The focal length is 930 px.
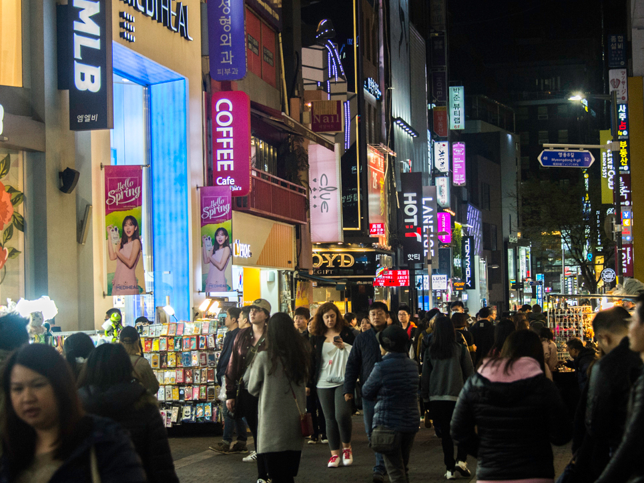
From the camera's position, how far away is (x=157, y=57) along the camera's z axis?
65.8ft

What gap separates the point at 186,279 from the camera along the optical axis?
21168 millimetres

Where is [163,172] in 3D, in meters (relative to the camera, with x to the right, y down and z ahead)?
(-3.66, -1.60, 21.67)

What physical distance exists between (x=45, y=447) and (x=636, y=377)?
2.77 m

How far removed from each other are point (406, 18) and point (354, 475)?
52509 millimetres

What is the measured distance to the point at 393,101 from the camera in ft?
177

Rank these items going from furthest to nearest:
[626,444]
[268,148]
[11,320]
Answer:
[268,148]
[11,320]
[626,444]

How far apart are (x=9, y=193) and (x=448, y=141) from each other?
5887 cm

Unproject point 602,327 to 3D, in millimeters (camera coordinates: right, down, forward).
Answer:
(1909, 589, 6264)

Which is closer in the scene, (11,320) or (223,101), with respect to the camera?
(11,320)

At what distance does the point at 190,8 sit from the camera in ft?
72.4

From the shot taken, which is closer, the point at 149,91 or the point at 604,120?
the point at 149,91

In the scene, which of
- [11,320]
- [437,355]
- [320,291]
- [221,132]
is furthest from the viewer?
[320,291]

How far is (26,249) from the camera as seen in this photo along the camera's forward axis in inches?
592

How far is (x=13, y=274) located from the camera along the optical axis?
14.8 meters

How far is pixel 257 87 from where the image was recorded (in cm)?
2952

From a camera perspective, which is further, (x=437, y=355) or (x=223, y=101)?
(x=223, y=101)

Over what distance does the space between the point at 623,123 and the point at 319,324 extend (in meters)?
21.8

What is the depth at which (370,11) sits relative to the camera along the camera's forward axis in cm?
4786

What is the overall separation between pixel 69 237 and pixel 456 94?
65.5 meters

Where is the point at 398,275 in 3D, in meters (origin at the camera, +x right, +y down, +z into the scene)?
(3.65, 1.60, 44.01)

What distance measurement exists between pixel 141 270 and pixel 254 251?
35.3ft

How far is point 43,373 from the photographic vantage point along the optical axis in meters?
3.46
